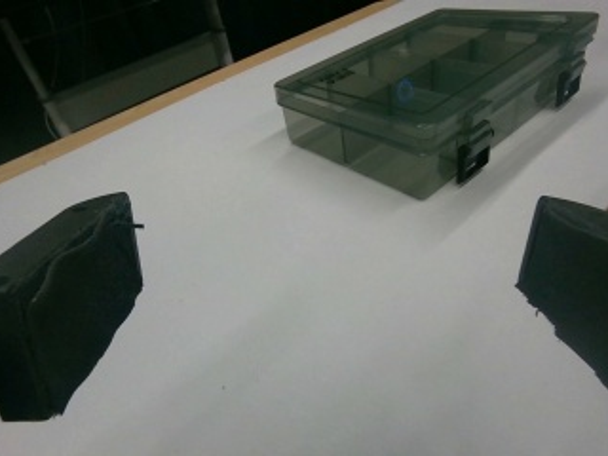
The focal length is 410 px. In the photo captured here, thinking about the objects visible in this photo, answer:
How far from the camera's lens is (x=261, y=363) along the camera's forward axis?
0.569 feet

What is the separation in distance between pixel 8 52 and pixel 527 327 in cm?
198.2

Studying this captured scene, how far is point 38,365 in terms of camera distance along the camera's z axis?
6.2 centimetres

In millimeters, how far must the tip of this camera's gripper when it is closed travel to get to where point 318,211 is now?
138

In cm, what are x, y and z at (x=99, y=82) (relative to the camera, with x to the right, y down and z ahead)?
(-79.3, -56.4, 158.4)

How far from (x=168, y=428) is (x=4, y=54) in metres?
1.95

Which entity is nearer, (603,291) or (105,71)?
(603,291)

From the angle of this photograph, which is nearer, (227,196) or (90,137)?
(227,196)

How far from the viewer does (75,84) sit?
5.499ft

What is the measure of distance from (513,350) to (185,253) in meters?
0.17

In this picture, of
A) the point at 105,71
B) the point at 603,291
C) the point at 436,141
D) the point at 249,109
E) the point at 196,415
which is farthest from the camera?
the point at 105,71

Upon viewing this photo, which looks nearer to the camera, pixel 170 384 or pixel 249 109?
pixel 170 384

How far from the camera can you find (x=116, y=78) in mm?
1611

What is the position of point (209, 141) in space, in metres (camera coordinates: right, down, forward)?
(-0.079, -0.073, 0.348)

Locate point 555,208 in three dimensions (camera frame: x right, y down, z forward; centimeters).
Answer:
(5.0, -0.4, 8.2)

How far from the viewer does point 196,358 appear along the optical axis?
180 millimetres

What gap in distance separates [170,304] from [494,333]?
0.494 feet

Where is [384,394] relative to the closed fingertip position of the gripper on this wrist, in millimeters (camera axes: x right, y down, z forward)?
(22, 61, 43)

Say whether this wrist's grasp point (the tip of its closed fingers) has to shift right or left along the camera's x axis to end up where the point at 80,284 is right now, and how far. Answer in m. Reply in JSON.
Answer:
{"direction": "left", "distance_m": 0.048}

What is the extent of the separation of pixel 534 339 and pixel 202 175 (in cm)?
23.3

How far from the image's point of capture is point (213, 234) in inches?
9.73

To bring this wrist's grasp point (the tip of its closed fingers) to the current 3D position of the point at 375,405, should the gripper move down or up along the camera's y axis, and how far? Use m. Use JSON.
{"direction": "down", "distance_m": 0.064}

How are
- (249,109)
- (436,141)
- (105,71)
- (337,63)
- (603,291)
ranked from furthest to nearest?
(105,71), (249,109), (337,63), (436,141), (603,291)

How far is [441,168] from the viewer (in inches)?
9.27

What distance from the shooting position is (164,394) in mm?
169

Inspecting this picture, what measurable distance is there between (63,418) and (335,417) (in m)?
0.11

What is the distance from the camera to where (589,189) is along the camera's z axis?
228 millimetres
